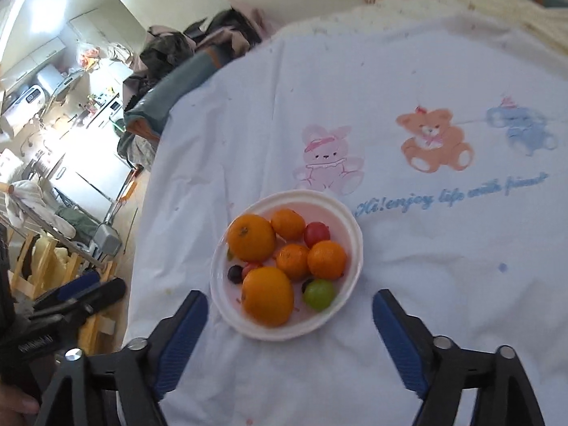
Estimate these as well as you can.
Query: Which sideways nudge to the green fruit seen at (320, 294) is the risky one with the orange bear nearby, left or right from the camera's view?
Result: Right.
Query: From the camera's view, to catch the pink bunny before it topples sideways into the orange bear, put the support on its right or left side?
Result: Right.
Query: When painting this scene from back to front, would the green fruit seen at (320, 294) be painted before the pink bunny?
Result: No.
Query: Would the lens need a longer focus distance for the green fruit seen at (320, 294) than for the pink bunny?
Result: No.
